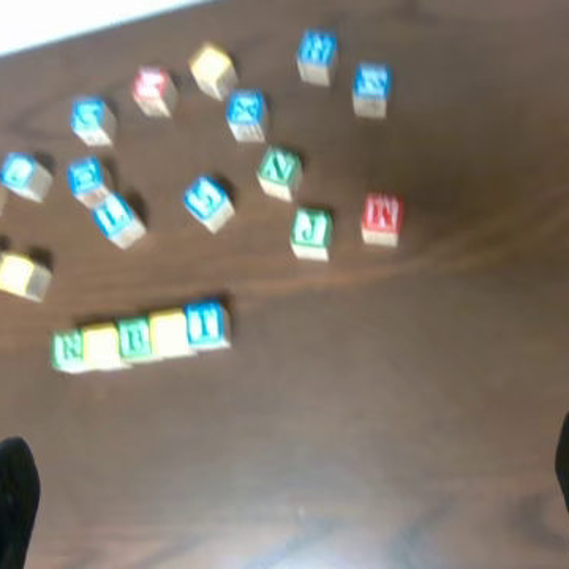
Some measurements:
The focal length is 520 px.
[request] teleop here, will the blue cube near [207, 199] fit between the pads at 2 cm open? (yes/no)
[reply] no
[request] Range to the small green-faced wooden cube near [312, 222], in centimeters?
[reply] 43.1 cm
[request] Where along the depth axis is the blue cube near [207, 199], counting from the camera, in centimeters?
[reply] 45.2 cm
